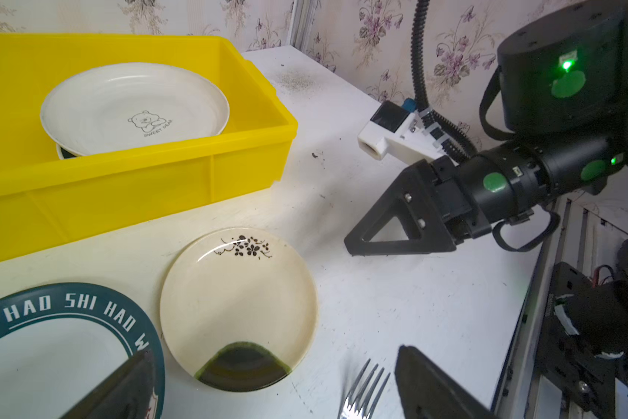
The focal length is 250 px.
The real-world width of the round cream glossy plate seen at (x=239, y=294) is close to 150 millimeters.
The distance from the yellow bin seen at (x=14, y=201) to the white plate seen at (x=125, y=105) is 180 millimeters.
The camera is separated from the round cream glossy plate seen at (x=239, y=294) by 260 millimeters.
